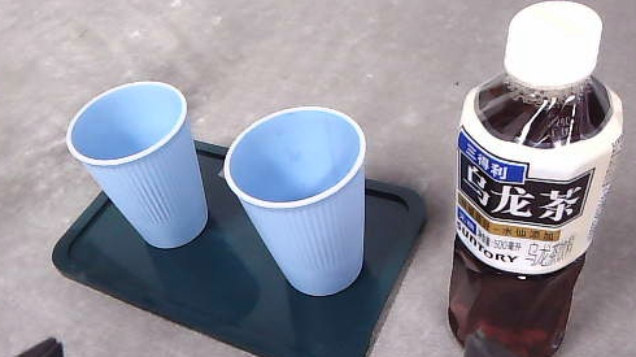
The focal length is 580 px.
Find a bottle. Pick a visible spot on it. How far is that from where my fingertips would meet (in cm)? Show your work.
Where the fingertips would meet: at (268, 355), depth ≈ 12.3 cm
Bottle: at (540, 138), depth ≈ 21.9 cm
Forward = object depth - fingertip depth = 21.9 - 12.3 = 9.6 cm
Right of the fingertips ≈ 10.2 cm
Down from the fingertips ≈ -5.8 cm
Straight-line distance = √(forward² + right² + down²) = √(9.6² + 10.2² + (-5.8)²) = 15.2 cm
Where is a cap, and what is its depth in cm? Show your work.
Position in the image: (554, 35)
Opposite edges: (546, 88), (559, 2)
Span in the image = √((559 - 546)² + (88 - 2)²) = 87 px
Actual span ≈ 3.1 cm
Depth = focal length · actual span / span in the image = 580 · 3.1 / 87 = 20.7 cm
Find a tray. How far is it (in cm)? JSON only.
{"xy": [220, 284], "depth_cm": 42.0}
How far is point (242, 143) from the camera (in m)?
0.358
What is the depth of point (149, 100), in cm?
42.3
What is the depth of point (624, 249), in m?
0.371
